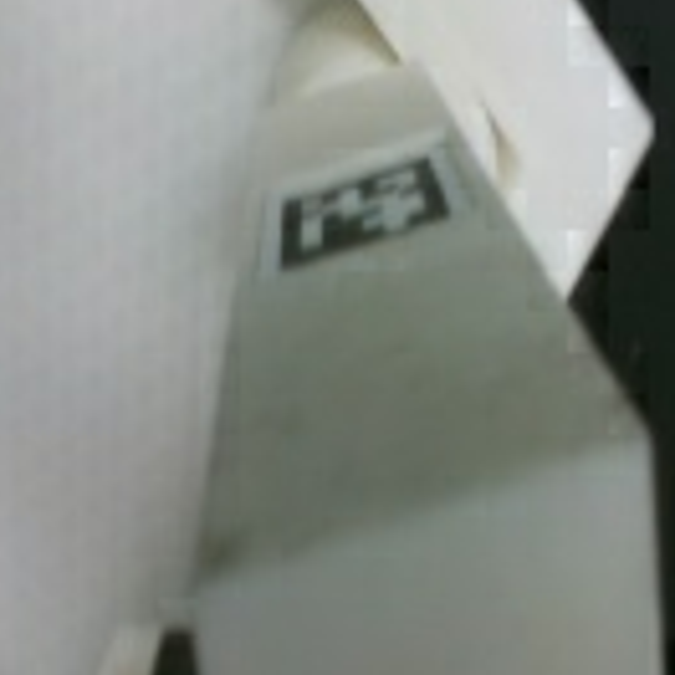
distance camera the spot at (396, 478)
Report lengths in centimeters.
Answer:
approx. 6.6 cm
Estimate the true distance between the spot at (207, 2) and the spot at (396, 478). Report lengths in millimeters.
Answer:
approx. 128 mm
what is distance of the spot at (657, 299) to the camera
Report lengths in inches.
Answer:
approx. 8.2 in
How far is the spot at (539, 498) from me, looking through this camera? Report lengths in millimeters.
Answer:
approx. 63 mm
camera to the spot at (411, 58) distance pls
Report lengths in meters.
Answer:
approx. 0.158 m
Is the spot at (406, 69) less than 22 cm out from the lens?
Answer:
yep
